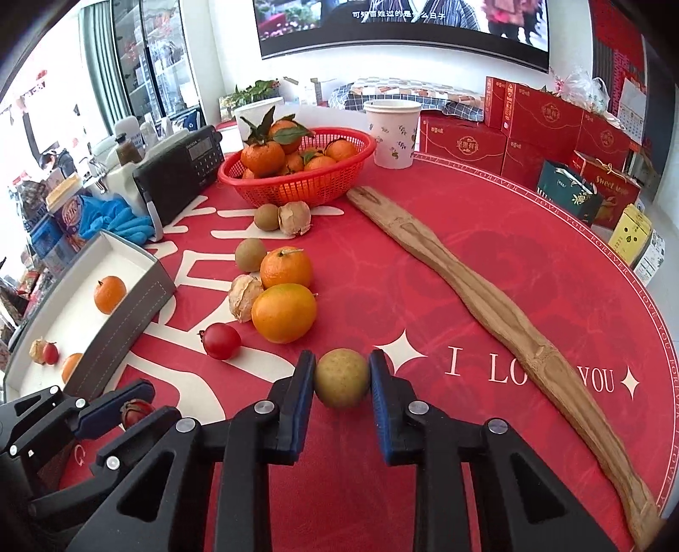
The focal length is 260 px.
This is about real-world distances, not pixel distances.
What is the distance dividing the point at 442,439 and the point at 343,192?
9.27 inches

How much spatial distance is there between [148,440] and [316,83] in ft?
5.902

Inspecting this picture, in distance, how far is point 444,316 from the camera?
156 millimetres

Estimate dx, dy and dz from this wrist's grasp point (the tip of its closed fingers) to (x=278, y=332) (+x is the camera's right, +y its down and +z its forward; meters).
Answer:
(-0.035, -0.014, 0.008)

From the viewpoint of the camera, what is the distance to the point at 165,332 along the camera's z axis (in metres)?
0.167

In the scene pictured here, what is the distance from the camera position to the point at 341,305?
17.0 centimetres

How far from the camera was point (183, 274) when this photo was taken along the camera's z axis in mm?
209

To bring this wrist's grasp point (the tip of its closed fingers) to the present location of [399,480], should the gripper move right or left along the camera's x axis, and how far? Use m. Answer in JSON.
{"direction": "right", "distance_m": 0.026}

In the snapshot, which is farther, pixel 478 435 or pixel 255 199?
pixel 255 199

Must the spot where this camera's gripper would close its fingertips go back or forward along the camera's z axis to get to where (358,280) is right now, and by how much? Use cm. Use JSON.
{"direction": "forward", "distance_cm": 5.4}

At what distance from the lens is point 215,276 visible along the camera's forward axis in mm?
201

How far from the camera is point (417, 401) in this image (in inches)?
3.17

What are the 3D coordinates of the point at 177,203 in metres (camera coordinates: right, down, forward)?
(-0.217, -0.115, 0.282)

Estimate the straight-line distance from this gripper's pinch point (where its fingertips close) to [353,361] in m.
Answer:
0.022

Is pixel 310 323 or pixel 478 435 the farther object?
pixel 310 323

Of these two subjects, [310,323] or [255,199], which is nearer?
[310,323]

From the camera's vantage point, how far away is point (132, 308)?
15.3 cm

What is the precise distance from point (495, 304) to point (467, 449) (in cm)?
11.0

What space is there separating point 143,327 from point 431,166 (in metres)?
0.366

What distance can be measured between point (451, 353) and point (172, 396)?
175mm

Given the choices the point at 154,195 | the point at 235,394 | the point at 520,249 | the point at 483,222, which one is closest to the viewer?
the point at 235,394

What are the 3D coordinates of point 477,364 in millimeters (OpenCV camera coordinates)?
(78, 42, 132)

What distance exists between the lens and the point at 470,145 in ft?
3.251

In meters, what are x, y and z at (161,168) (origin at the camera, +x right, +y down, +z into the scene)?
(-0.223, -0.150, 0.240)

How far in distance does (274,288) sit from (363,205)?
13.1 centimetres

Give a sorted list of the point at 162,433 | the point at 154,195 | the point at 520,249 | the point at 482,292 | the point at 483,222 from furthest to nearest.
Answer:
the point at 154,195 > the point at 483,222 > the point at 520,249 > the point at 482,292 > the point at 162,433

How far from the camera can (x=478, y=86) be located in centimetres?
109.4
